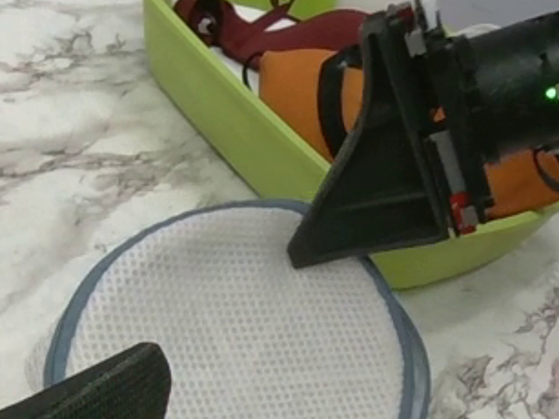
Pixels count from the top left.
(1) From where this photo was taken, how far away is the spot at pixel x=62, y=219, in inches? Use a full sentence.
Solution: The camera sees the spot at pixel x=62, y=219 at a depth of 20.3 in.
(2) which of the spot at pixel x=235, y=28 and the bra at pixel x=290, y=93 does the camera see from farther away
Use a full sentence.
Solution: Of the spot at pixel x=235, y=28 and the bra at pixel x=290, y=93, the camera is farther from the spot at pixel x=235, y=28.
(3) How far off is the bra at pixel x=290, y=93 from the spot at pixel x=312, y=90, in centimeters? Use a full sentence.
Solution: In the real scene, the spot at pixel x=312, y=90 and the bra at pixel x=290, y=93 are separated by 1.5 cm, point to point.
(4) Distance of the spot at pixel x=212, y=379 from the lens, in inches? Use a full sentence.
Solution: The spot at pixel x=212, y=379 lies at roughly 14.4 in from the camera.
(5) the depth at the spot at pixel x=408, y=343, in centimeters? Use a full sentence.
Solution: Seen from the camera, the spot at pixel x=408, y=343 lies at a depth of 38.7 cm.
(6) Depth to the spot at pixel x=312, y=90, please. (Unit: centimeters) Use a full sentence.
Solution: The range from the camera to the spot at pixel x=312, y=90 is 54.3 cm.
